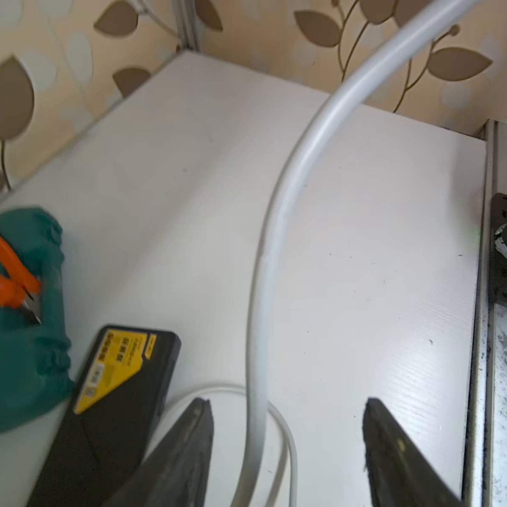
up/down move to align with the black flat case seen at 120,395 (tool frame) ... down: 16 cm
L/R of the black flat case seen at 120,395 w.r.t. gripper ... left
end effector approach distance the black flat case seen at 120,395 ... 13 cm
